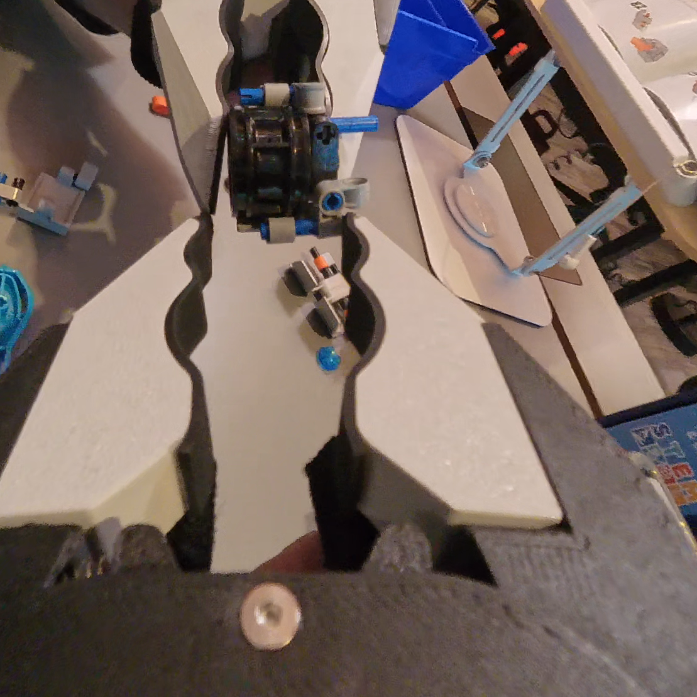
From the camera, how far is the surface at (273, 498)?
10.4 inches
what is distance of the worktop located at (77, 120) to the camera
10.4 inches
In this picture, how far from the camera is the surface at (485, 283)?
19.0 inches
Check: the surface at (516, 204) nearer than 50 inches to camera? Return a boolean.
true
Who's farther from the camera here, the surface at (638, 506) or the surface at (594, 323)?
the surface at (594, 323)
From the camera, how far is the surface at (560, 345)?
20.8 inches
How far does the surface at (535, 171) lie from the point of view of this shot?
27.9 inches
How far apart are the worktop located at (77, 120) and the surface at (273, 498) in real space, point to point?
9.5 inches
